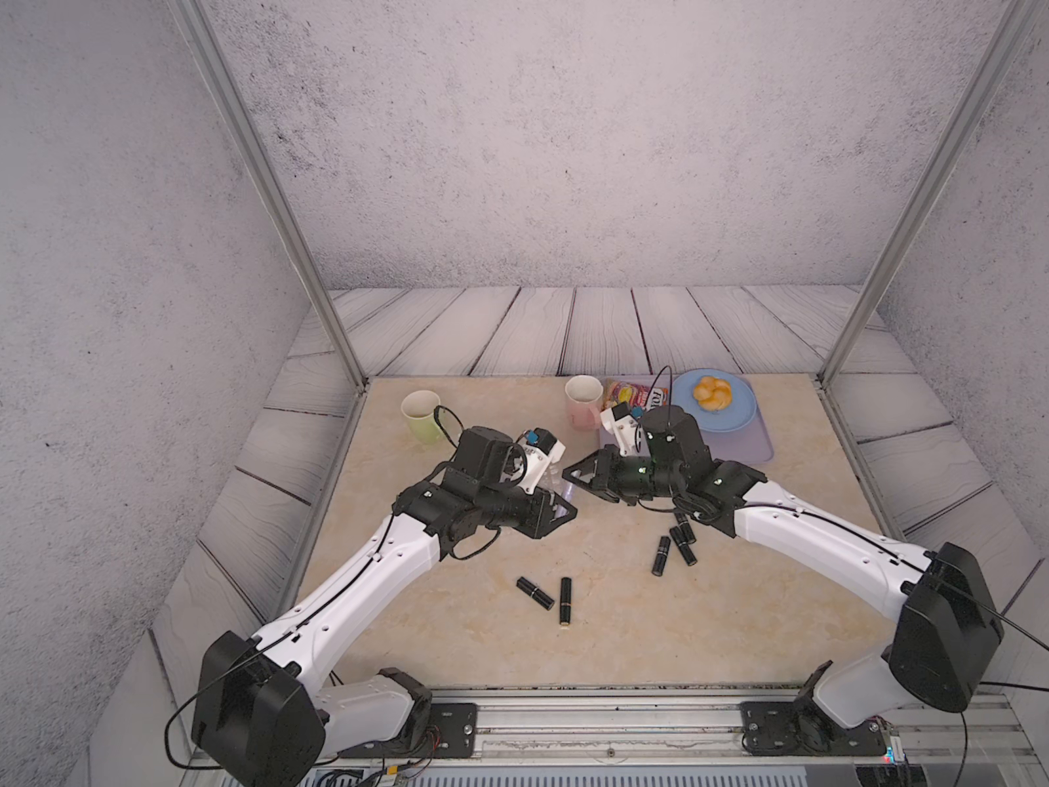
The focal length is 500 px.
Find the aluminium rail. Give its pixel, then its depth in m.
(549, 726), 0.761 m
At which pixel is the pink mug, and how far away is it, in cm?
(582, 393), 107.2 cm
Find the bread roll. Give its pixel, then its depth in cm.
(712, 394), 115.0 cm
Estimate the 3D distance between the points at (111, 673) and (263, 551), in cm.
29.9
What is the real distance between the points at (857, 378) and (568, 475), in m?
0.843
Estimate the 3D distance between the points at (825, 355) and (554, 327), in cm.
67.4
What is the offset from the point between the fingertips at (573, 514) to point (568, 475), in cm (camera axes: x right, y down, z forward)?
-0.8, -6.1, -1.8
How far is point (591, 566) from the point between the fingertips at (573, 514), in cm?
21.1
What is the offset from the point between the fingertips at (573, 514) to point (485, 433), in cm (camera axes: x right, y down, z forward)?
-11.3, -12.9, -13.2
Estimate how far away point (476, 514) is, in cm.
59.5
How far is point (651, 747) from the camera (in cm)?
73.7
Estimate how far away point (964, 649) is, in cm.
43.1
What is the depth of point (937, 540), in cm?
91.2
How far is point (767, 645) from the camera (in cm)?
83.4
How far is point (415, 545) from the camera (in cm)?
51.6
